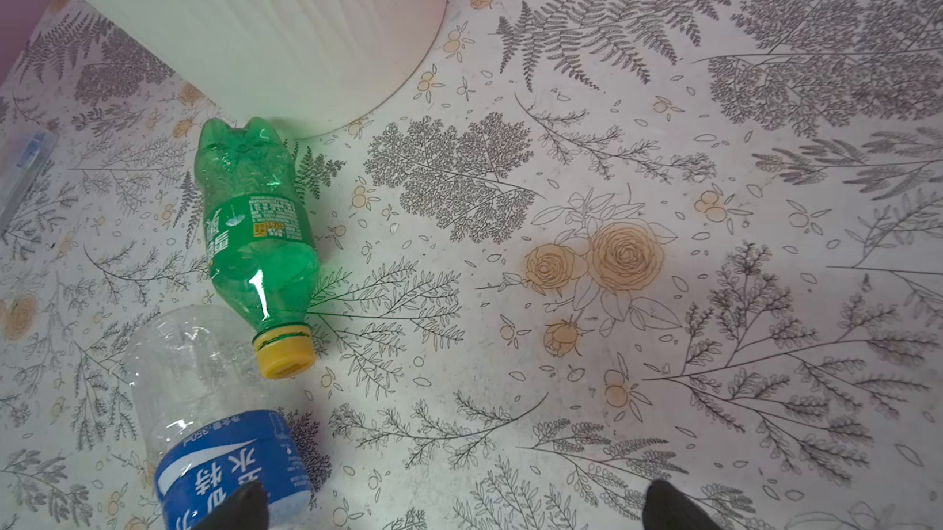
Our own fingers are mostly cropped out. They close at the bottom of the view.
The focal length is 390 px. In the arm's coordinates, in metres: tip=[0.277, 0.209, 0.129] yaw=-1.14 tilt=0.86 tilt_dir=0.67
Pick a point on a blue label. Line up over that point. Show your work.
Blue label: pixel (240, 450)
Going straight down, the gripper lands at: (513, 471)
Offset right in the picture: about -0.123 m
Offset up in the picture: about 0.012 m
Picture right, in the arm's axes = (cos(yaw), sin(yaw)) = (cos(-1.14), sin(-1.14)) = (0.418, -0.909)
Picture up, in the arm's axes = (-sin(yaw), cos(yaw)) = (0.909, 0.418)
Move = offset right * picture right + offset up * picture up = -0.123 * (0.418, -0.909) + 0.012 * (0.909, 0.418) = (-0.041, 0.117) m
Goal = tip + move = (0.277, 0.209) + (-0.041, 0.117) = (0.236, 0.326) m
Distance to move = sqrt((-0.041)^2 + 0.117^2) = 0.124 m
Lined up before moving (within 0.02 m)? 0.124 >= 0.02, so no
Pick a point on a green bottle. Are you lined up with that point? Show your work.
Green bottle: pixel (263, 260)
Going straight down, the gripper lands at: (513, 471)
Offset right in the picture: about -0.125 m
Offset up in the picture: about 0.104 m
Picture right, in the arm's axes = (cos(yaw), sin(yaw)) = (cos(-1.14), sin(-1.14)) = (0.418, -0.909)
Picture up, in the arm's axes = (-sin(yaw), cos(yaw)) = (0.909, 0.418)
Move = offset right * picture right + offset up * picture up = -0.125 * (0.418, -0.909) + 0.104 * (0.909, 0.418) = (0.042, 0.157) m
Goal = tip + move = (0.277, 0.209) + (0.042, 0.157) = (0.319, 0.366) m
Distance to move = sqrt(0.042^2 + 0.157^2) = 0.163 m
Lined up (within 0.02 m)? 0.163 >= 0.02, so no
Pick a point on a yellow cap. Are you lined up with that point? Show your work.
Yellow cap: pixel (283, 344)
Going straight down, the gripper lands at: (513, 471)
Offset right in the picture: about -0.116 m
Offset up in the picture: about 0.061 m
Picture right, in the arm's axes = (cos(yaw), sin(yaw)) = (cos(-1.14), sin(-1.14)) = (0.418, -0.909)
Picture up, in the arm's axes = (-sin(yaw), cos(yaw)) = (0.909, 0.418)
Move = offset right * picture right + offset up * picture up = -0.116 * (0.418, -0.909) + 0.061 * (0.909, 0.418) = (0.007, 0.131) m
Goal = tip + move = (0.277, 0.209) + (0.007, 0.131) = (0.284, 0.340) m
Distance to move = sqrt(0.007^2 + 0.131^2) = 0.131 m
Lined up (within 0.02 m)? 0.131 >= 0.02, so no
